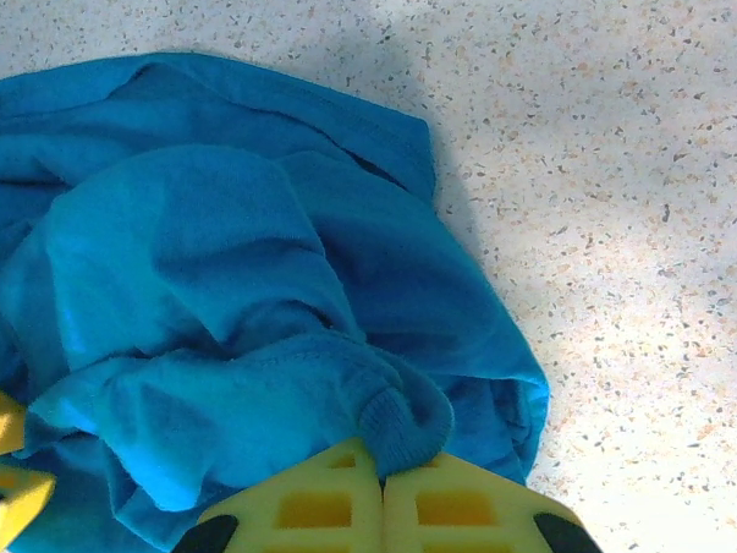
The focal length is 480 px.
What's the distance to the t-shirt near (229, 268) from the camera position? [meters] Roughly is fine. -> Approx. 0.14 m
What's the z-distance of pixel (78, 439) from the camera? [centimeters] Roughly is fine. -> Approx. 24 cm
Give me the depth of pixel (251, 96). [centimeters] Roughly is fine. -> Approx. 24 cm
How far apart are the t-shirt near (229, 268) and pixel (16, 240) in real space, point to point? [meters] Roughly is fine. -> Approx. 0.20 m
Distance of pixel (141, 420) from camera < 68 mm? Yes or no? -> No
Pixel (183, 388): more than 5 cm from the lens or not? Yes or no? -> Yes
